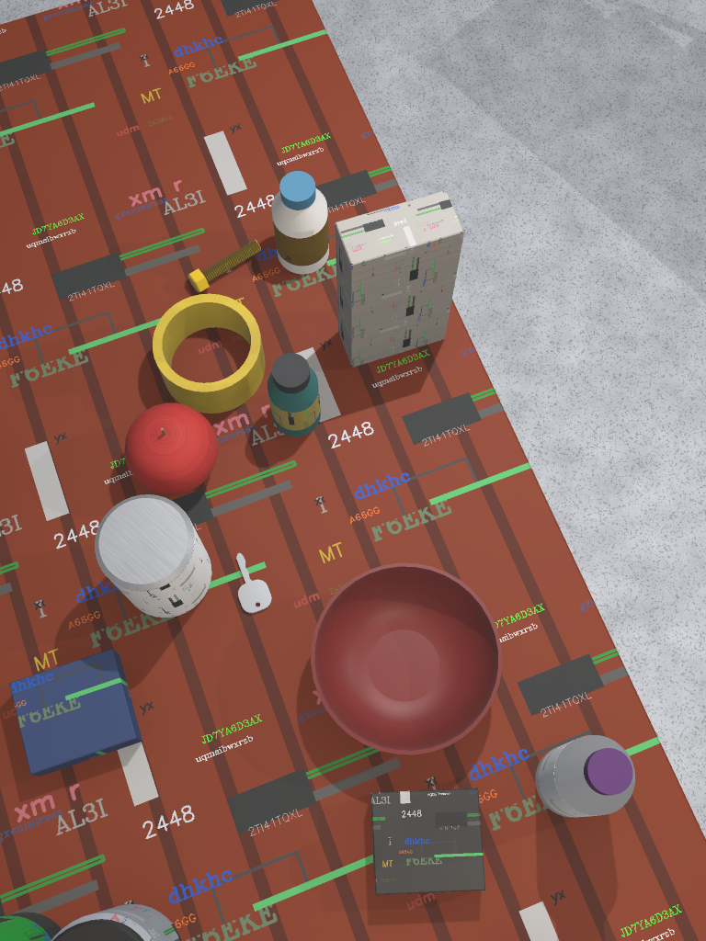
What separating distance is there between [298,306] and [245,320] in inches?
2.93

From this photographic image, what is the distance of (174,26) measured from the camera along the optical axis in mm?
1073

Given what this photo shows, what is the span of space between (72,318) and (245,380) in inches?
7.32

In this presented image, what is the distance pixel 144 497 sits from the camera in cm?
79.6

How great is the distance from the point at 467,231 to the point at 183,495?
974 millimetres

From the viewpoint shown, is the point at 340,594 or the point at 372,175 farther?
the point at 372,175

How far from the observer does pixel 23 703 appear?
0.83 meters

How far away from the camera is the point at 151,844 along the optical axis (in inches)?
32.28

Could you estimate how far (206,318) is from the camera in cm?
94.6

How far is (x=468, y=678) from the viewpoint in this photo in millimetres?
847

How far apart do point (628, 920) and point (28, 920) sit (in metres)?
0.44

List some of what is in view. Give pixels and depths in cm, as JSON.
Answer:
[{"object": "can", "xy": [153, 555], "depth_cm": 78.1}, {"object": "bolt", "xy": [222, 266], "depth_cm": 96.8}]

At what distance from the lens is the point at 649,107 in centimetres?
180.8

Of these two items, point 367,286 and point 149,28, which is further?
point 149,28

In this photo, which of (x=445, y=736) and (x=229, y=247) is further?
(x=229, y=247)

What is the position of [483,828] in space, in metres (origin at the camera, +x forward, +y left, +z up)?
(0.824, -0.101, -0.277)

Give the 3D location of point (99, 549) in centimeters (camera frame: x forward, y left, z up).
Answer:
(78.3, 18.6, -5.8)

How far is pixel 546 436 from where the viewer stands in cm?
161.4
